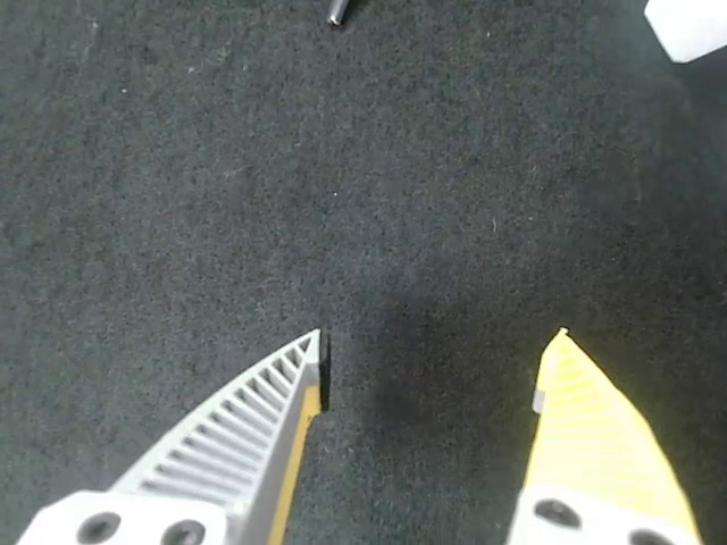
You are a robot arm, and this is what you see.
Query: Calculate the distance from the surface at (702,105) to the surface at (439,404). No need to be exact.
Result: 111 millimeters.
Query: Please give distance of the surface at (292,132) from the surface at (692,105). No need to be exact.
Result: 113 millimeters.
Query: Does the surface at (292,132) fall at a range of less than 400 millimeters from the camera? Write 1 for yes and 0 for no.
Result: 1
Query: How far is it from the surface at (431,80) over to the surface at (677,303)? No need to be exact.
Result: 92 millimeters.
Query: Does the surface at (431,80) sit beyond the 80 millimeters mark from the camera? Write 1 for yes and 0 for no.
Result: 1
